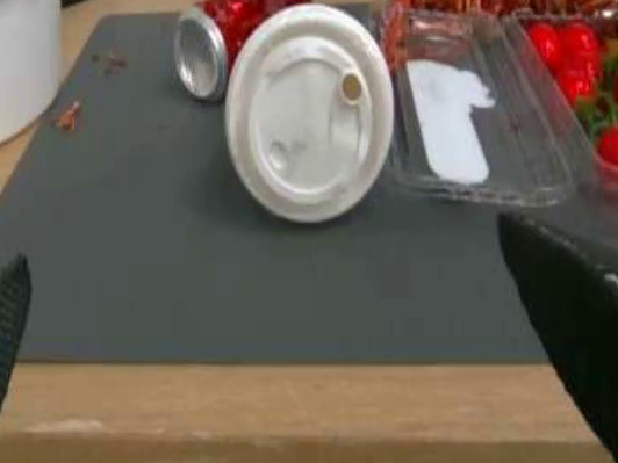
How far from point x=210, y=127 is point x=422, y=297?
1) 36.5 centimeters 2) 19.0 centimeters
2) 19.0 centimeters
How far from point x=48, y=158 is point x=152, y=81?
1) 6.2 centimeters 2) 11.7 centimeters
2) 11.7 centimeters
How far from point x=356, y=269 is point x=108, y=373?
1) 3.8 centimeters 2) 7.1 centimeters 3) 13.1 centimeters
3) 13.1 centimeters
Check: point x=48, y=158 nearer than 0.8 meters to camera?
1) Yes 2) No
1) Yes
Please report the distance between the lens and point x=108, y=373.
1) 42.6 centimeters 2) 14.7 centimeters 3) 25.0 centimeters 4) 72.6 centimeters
3) 25.0 centimeters
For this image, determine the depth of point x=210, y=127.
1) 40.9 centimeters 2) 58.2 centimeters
1) 40.9 centimeters
